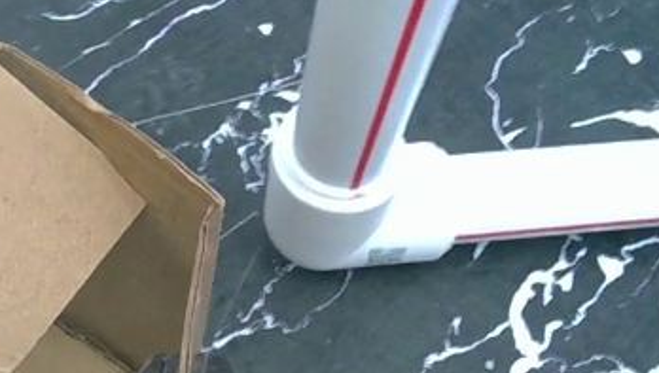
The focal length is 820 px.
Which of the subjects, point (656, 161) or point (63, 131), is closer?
point (63, 131)

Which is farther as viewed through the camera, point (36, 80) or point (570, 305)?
point (570, 305)

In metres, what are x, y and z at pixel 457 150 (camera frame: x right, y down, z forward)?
(0.040, -0.011, 0.272)

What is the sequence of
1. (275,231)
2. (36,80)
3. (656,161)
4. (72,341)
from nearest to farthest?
(36,80) < (72,341) < (275,231) < (656,161)

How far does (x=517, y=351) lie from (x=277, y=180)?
9.0 centimetres

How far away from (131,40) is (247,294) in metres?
0.10

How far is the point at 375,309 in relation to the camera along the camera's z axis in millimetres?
241

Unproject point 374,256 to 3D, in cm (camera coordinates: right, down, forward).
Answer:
(1.1, 2.0, 22.8)

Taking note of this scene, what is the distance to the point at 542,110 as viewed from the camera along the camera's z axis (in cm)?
28.4

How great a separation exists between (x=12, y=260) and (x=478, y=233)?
0.14m

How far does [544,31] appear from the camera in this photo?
0.30 meters

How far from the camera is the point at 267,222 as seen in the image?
23.0 centimetres

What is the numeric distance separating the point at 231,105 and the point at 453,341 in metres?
0.10

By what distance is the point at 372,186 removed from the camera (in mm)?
201

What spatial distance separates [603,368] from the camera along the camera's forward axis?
0.794 ft

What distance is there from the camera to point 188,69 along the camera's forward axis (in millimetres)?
273

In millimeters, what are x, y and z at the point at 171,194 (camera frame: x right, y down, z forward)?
(-27, 1, 139)

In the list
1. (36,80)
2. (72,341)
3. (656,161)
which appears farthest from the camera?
(656,161)

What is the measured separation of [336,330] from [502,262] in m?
0.06

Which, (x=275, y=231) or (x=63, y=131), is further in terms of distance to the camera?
(x=275, y=231)

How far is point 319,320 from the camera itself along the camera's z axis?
236 mm

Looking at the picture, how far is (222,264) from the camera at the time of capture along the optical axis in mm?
240

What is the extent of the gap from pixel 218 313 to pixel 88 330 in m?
0.05
